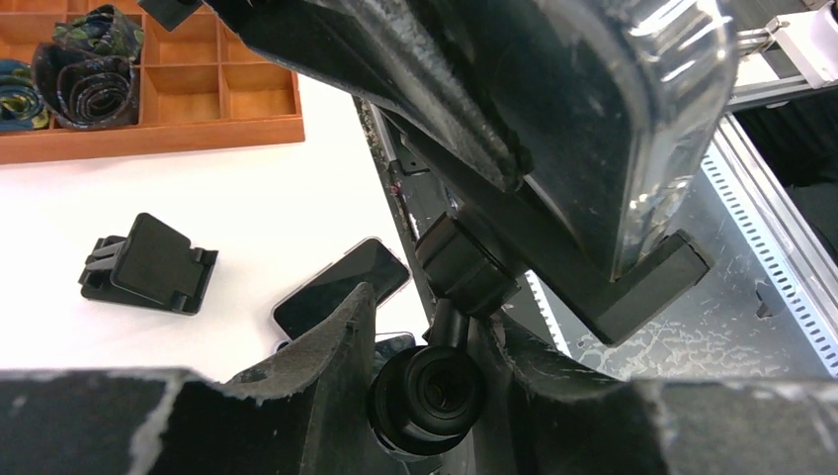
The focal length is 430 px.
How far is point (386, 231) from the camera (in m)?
0.521
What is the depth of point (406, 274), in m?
0.490
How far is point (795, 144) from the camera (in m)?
0.805
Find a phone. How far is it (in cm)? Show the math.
Position in the image: (368, 264)
Edge pixels: (287, 334), (394, 256)
Apparent size = √((394 − 287)² + (334 − 256)²) = 132 px
Real size ≈ 14.3 cm
Depth = focal length × real size ÷ apparent size = 430 × 14.3 ÷ 132 = 46.6 cm
